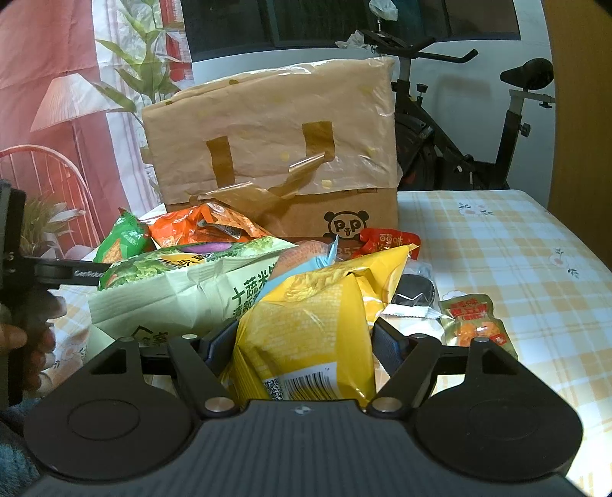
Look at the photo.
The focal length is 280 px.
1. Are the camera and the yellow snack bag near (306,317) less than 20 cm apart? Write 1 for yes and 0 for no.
1
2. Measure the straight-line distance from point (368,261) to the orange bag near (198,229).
17.5 cm.
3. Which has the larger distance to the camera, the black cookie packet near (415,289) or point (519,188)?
Point (519,188).
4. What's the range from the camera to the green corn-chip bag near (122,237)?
25.3 cm.
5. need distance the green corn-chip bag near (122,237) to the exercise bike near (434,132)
127.2 cm.
